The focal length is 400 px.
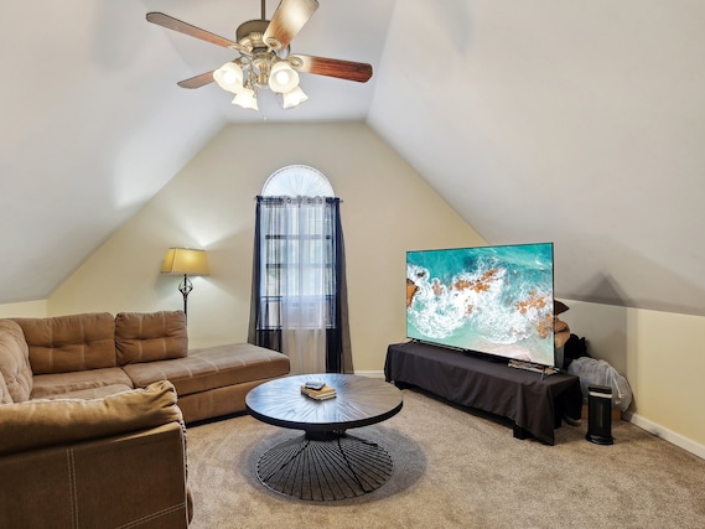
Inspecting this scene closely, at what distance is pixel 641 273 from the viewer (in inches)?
115

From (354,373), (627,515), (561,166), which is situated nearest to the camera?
(627,515)

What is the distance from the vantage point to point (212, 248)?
4551 millimetres

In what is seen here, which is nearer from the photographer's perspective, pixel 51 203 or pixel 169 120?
pixel 51 203

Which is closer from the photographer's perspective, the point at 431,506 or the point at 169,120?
the point at 431,506

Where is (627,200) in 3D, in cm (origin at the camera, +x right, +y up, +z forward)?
(169, 40, 253)

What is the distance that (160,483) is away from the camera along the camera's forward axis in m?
1.29

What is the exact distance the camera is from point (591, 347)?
362cm

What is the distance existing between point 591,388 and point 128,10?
3.93m

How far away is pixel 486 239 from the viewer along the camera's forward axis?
4.76 metres

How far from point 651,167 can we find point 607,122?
339 mm

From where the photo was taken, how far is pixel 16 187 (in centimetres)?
253

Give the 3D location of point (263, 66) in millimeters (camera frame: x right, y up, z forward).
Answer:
(-480, 1062, 2141)

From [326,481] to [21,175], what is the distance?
2685mm

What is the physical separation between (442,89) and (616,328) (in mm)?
2408

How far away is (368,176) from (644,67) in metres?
3.13

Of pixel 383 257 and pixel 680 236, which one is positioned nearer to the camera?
pixel 680 236

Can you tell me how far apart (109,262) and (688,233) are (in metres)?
4.99

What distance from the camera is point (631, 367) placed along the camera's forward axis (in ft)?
10.7

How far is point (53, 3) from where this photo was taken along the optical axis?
187 centimetres

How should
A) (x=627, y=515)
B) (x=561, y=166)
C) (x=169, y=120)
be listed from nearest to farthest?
(x=627, y=515) → (x=561, y=166) → (x=169, y=120)

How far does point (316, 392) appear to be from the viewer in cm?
257

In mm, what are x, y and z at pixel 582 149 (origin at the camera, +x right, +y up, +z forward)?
(1409, 706, 2509)
